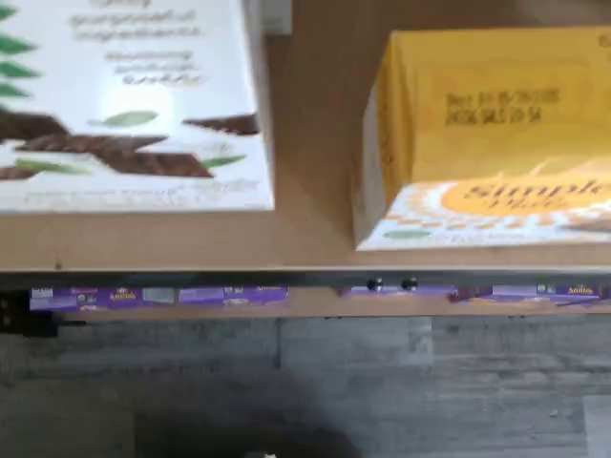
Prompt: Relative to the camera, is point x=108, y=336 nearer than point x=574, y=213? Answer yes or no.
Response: No

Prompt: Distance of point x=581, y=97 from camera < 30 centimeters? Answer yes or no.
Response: Yes

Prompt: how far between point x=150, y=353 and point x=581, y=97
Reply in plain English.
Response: Looks like 93.5 centimeters.

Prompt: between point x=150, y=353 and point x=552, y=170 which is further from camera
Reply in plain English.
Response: Point x=150, y=353, it's more distant.

